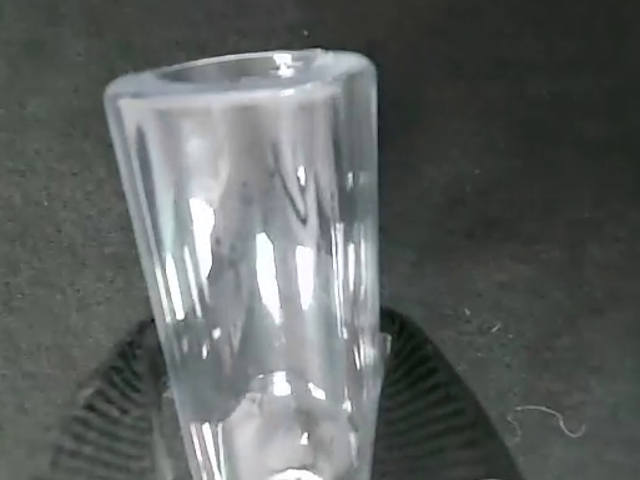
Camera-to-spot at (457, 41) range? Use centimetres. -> The spot at (457, 41) sits about 11.9 cm away.
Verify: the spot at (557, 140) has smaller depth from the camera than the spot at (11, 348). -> Yes.
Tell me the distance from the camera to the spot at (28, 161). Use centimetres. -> The camera is 15.6 cm from the spot at (28, 161).
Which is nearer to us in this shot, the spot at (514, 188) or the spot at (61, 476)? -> The spot at (61, 476).
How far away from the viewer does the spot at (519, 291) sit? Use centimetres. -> I'd estimate 13.2 cm.
